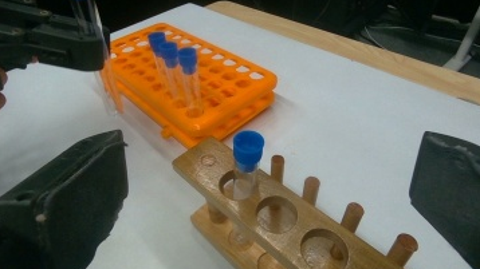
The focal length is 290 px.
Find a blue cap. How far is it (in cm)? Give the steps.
Position in the image: (250, 139)
Opposite edges: (248, 130), (248, 170)
Apparent size = 170 - 130 = 40 px
Real size: about 2.1 cm
Depth = focal length * real size / apparent size = 290 * 2.1 / 40 = 15.2 cm
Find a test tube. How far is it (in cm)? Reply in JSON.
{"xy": [188, 52], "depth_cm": 24.1}
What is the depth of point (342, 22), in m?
1.615
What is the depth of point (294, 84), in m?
0.393
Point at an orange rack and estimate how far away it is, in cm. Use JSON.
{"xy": [237, 82], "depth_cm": 32.4}
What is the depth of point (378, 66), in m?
0.451
